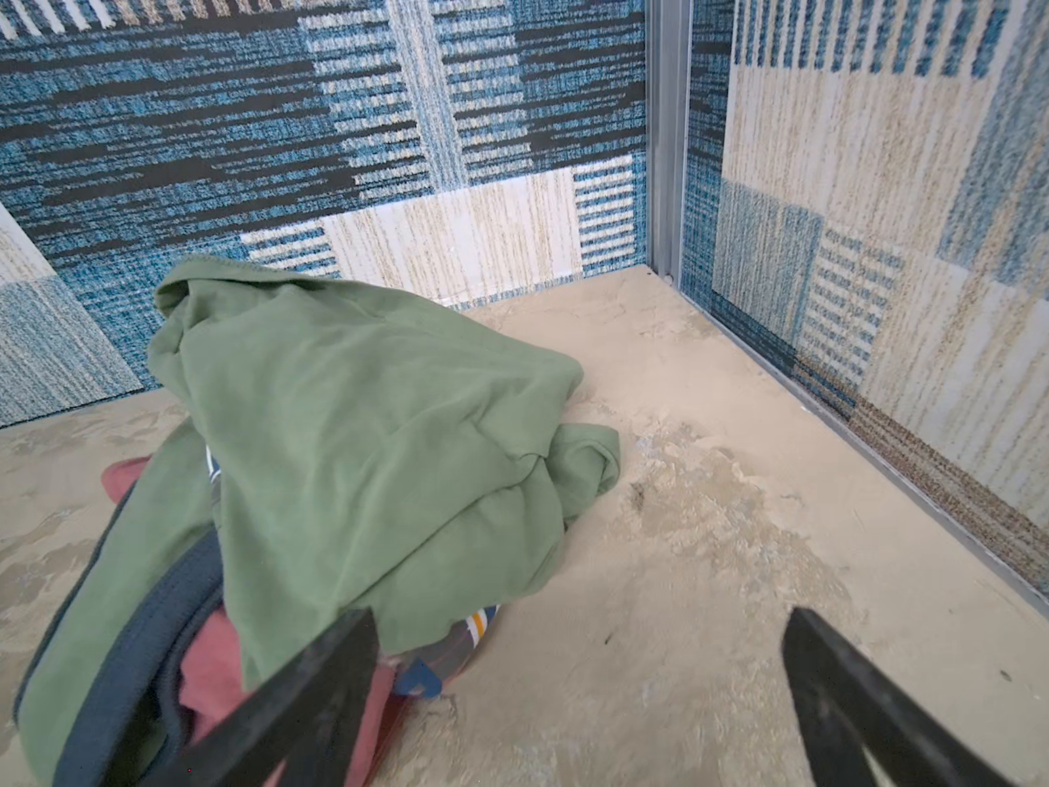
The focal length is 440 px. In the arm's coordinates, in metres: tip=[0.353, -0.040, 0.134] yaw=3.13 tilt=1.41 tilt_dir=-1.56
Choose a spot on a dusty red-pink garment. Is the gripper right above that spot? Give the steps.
Dusty red-pink garment: pixel (212, 695)
Spot straight below the gripper: below the picture
Error right in the picture ≈ -0.135 m
Error up in the picture ≈ 0.020 m
Picture right, in the arm's axes = (cos(yaw), sin(yaw)) = (cos(3.13), sin(3.13)) = (-1.000, 0.012)
Picture up, in the arm's axes = (-sin(yaw), cos(yaw)) = (-0.012, -1.000)
Move = error right × picture right + error up × picture up = -0.135 × (-1.000, 0.012) + 0.020 × (-0.012, -1.000) = (0.135, -0.022) m
Target = tip + move = (0.353, -0.040) + (0.135, -0.022) = (0.488, -0.062) m
Distance to move = √(0.135² + (-0.022)²) = 0.137 m
Lined up (within 0.02 m)? 0.137 ≥ 0.02, so no
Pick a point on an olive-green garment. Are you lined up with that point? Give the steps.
Olive-green garment: pixel (409, 477)
Spot straight below the gripper: below the picture
Error right in the picture ≈ -0.066 m
Error up in the picture ≈ 0.072 m
Picture right, in the arm's axes = (cos(yaw), sin(yaw)) = (cos(3.13), sin(3.13)) = (-1.000, 0.012)
Picture up, in the arm's axes = (-sin(yaw), cos(yaw)) = (-0.012, -1.000)
Move = error right × picture right + error up × picture up = -0.066 × (-1.000, 0.012) + 0.072 × (-0.012, -1.000) = (0.065, -0.073) m
Target = tip + move = (0.353, -0.040) + (0.065, -0.073) = (0.418, -0.113) m
Distance to move = √(0.065² + (-0.073)²) = 0.098 m
Lined up (within 0.02 m)? 0.098 ≥ 0.02, so no
